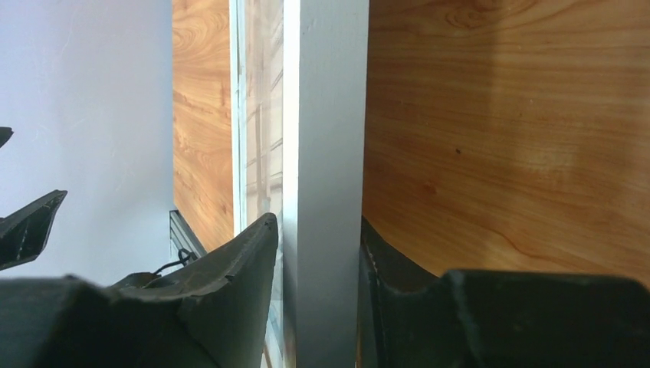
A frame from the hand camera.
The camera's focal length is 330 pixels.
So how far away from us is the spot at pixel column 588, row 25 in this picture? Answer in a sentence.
It's roughly 132 mm from the lens.

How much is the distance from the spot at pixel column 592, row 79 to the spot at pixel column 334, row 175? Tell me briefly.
Close to 117 mm.

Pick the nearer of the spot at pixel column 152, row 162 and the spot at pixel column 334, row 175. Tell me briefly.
Going with the spot at pixel column 334, row 175.

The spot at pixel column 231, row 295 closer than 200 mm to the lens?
yep

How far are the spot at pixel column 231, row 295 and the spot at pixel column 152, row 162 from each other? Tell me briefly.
Straight line: 804 mm.

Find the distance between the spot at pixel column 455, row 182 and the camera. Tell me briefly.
About 185 mm.

